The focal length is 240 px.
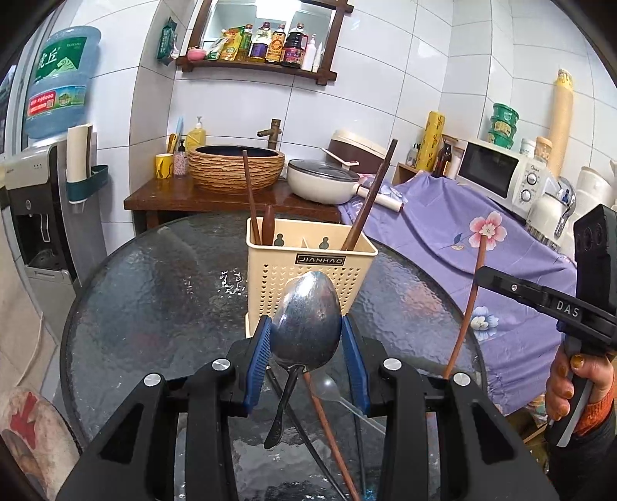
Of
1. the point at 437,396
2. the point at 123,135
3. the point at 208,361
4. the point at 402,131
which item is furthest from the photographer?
the point at 402,131

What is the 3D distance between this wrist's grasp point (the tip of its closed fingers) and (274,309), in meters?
0.151

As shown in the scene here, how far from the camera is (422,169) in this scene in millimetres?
1112

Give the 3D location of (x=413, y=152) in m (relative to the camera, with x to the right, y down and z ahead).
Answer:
(0.618, -0.622, 1.183)

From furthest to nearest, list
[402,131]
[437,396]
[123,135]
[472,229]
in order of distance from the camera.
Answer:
[402,131]
[472,229]
[123,135]
[437,396]

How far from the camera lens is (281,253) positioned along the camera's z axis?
0.755 ft

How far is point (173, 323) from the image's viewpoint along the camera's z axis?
0.975ft

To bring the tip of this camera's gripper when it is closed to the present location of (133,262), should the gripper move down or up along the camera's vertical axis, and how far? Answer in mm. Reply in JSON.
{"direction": "up", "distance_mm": 29}

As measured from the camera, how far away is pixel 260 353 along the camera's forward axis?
0.296 ft

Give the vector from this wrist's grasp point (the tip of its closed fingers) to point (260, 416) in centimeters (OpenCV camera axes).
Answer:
(-5.2, 14.1, 8.7)

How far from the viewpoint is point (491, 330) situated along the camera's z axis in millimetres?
556

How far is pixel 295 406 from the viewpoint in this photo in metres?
0.238

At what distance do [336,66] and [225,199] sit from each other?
897 mm

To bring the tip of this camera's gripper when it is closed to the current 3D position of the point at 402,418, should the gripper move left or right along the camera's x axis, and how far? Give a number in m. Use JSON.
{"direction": "right", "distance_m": 0.027}

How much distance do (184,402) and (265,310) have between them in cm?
21.1

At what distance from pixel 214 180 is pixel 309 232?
582 millimetres

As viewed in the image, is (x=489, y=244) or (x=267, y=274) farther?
(x=489, y=244)

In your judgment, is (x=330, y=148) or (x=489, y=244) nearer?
(x=489, y=244)

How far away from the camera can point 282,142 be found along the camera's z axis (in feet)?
3.550

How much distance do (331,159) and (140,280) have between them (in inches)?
36.06

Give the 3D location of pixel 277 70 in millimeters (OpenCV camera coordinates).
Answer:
(-143, -873, 831)

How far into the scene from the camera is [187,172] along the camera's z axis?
0.920m

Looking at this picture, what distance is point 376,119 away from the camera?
3.592ft

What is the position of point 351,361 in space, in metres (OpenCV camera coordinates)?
(0.018, 0.043, 0.091)

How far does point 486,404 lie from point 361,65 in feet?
4.539

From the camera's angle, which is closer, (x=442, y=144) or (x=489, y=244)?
(x=489, y=244)

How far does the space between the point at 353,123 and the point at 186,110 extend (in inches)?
33.86
